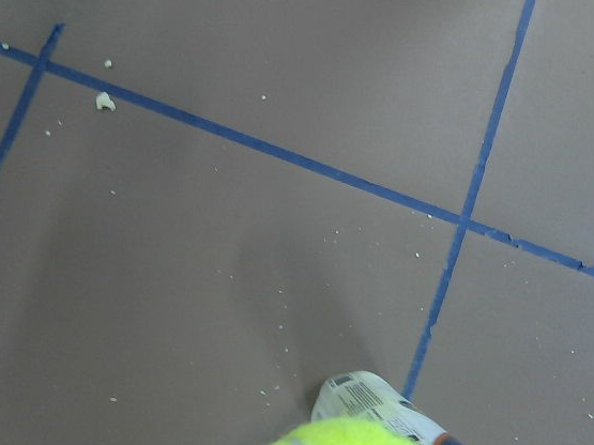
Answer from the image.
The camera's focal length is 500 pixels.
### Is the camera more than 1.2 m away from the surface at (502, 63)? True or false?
false

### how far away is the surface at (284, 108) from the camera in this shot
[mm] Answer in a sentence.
The surface at (284, 108) lies at roughly 449 mm from the camera.

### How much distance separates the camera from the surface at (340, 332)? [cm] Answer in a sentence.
The surface at (340, 332) is at a depth of 43.9 cm.

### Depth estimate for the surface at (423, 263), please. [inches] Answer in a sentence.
The camera is separated from the surface at (423, 263) by 17.8 in.

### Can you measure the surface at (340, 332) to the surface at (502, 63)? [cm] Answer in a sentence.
The surface at (502, 63) lies at a distance from the surface at (340, 332) of about 29.9 cm.

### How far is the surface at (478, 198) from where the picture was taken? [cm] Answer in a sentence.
The distance from the camera to the surface at (478, 198) is 46.5 cm.

